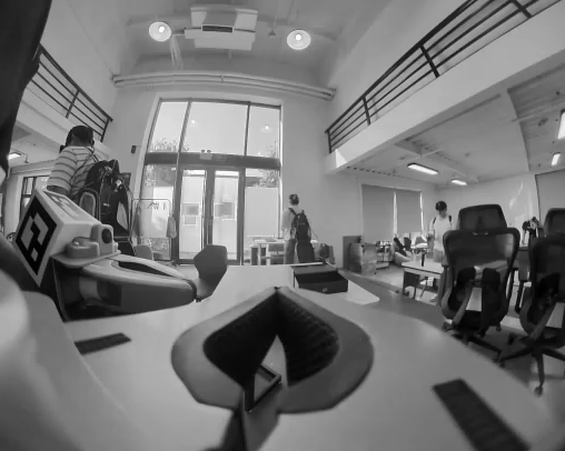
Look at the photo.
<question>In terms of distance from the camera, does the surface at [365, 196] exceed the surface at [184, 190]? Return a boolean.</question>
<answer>True</answer>
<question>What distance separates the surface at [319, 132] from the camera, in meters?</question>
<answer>4.35 metres</answer>
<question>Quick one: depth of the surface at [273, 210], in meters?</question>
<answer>4.36 metres</answer>
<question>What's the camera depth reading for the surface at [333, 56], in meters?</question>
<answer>3.16 metres</answer>
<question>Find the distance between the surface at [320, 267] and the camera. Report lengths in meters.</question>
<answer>0.96 metres</answer>
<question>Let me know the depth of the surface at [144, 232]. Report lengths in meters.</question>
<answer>3.49 metres</answer>
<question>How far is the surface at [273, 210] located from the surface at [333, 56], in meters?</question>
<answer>4.73 metres</answer>
